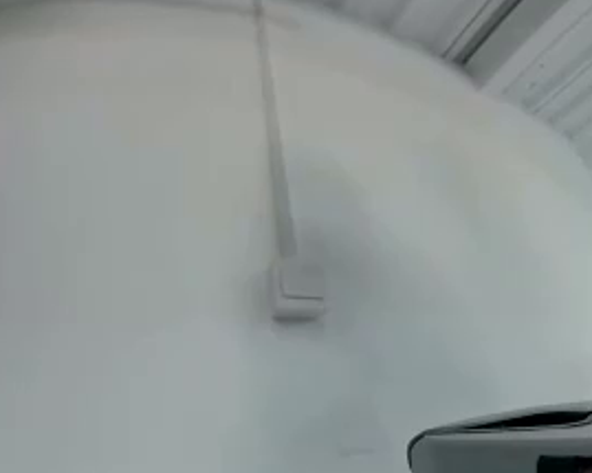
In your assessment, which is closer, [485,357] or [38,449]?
[38,449]

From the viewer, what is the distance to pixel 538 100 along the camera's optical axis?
67.64 inches

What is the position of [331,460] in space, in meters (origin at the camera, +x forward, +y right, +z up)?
(0.404, 0.049, -0.321)

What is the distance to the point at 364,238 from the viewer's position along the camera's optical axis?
0.67m

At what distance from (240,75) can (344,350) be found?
0.70 metres

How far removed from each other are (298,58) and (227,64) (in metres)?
0.23

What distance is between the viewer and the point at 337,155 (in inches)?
30.74

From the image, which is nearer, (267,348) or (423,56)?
(267,348)

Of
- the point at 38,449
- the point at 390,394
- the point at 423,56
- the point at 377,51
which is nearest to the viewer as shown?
the point at 38,449

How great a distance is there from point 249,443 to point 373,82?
3.465 ft

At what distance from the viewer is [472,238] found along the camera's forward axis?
807 mm

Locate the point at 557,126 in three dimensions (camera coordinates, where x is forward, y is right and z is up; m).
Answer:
(1.860, 1.607, 0.820)

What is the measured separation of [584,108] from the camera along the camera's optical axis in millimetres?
1720

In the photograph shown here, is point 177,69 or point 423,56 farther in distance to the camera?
point 423,56

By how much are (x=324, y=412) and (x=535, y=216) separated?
1054 millimetres

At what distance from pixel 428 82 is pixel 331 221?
0.92 metres

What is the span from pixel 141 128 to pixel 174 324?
0.41 m

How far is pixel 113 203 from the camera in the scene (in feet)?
1.77

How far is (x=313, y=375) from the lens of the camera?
47.4 cm

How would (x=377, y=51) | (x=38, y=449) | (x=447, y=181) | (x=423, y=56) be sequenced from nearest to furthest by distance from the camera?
1. (x=38, y=449)
2. (x=447, y=181)
3. (x=377, y=51)
4. (x=423, y=56)

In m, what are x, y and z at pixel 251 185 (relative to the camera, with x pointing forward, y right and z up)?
(0.647, -0.081, 0.095)

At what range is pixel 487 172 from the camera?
1.04 m

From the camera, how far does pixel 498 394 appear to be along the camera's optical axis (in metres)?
0.57
